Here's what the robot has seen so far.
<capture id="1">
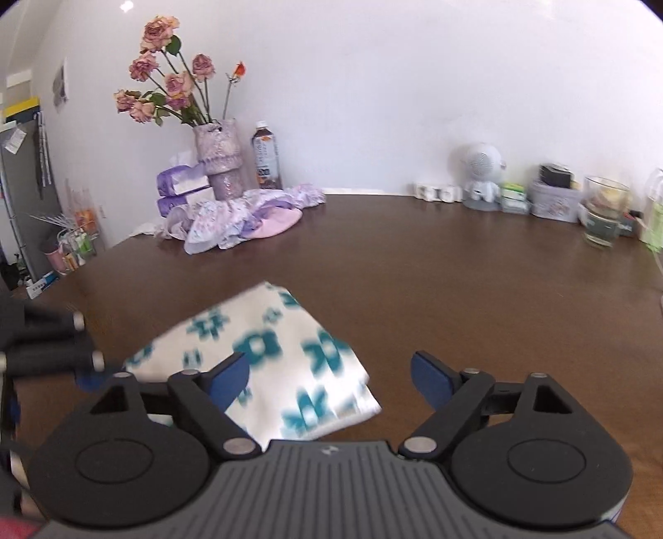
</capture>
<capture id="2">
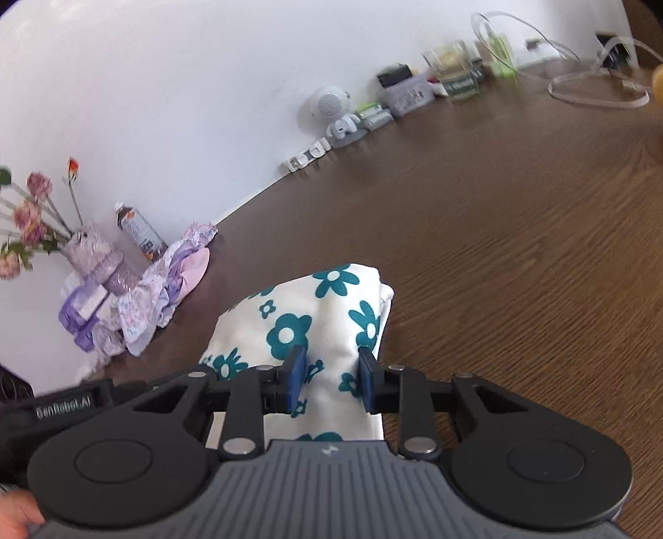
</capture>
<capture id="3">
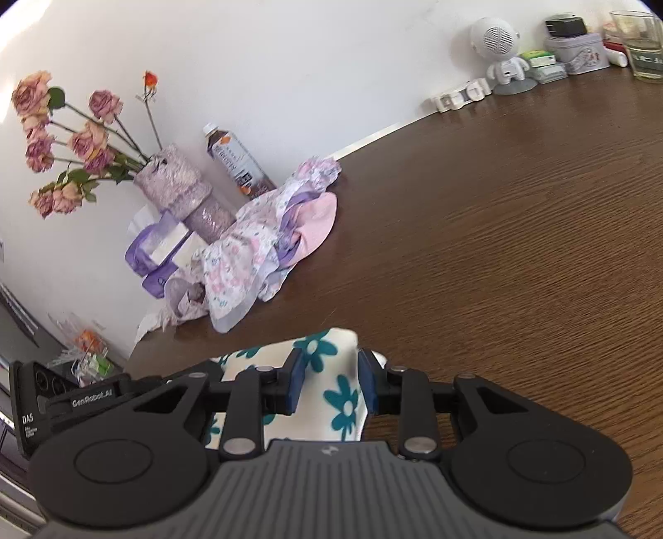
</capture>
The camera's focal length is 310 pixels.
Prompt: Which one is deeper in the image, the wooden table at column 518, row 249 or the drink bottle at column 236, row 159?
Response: the drink bottle

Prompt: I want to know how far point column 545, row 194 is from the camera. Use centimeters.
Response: 20.9 cm

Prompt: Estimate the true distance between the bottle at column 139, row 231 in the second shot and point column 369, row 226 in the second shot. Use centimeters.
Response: 59.9 cm

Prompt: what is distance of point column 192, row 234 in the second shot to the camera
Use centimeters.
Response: 55.4 cm

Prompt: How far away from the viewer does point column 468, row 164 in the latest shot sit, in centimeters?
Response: 30.3 cm

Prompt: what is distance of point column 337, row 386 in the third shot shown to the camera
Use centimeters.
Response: 13.7 cm

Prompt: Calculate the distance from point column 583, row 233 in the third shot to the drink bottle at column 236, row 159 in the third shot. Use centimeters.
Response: 56.6 cm

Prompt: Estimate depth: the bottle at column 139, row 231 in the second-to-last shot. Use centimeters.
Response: 63.7 cm

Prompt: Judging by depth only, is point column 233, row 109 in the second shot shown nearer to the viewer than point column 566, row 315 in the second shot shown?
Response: no

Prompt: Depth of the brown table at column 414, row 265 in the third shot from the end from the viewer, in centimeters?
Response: 39.2 cm

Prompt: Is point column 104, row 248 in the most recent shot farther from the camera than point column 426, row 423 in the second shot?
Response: yes

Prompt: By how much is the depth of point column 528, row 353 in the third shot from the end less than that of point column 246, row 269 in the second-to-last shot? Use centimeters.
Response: 17.5 cm

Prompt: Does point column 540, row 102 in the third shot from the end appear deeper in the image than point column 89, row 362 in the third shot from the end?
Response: yes

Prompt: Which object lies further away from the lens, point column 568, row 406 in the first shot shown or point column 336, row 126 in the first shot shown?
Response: point column 336, row 126 in the first shot shown

